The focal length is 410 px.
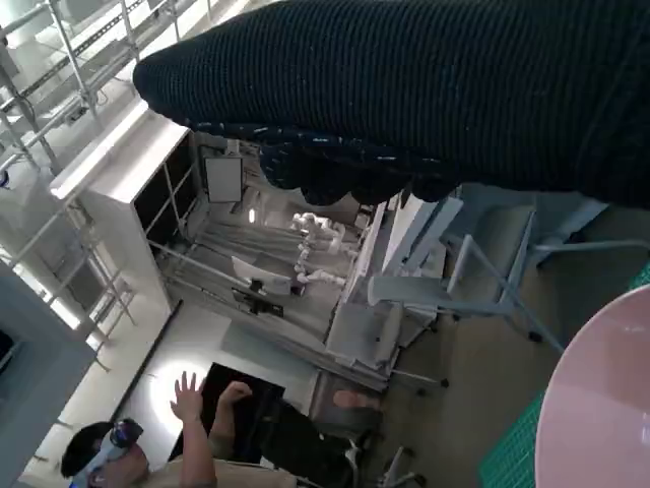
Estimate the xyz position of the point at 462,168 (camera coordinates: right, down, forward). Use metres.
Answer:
(0.028, -0.015, 0.084)

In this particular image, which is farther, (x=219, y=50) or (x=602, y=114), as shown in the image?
(x=219, y=50)

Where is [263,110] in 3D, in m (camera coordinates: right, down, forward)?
(-0.014, -0.030, 0.092)

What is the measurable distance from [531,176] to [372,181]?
7.0 cm

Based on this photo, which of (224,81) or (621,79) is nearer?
(621,79)

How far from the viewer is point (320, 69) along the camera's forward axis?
85 mm

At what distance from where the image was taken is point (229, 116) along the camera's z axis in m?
0.095

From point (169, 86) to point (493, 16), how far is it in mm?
71

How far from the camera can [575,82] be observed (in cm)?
6.7

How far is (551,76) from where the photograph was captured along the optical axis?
6.9cm

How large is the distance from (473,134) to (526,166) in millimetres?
12

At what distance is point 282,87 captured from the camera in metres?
0.089

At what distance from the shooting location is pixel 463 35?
0.075m

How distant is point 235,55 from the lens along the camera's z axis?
91 mm

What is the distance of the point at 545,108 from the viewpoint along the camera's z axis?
0.232 ft

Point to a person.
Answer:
(124, 469)

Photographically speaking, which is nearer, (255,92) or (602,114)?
(602,114)
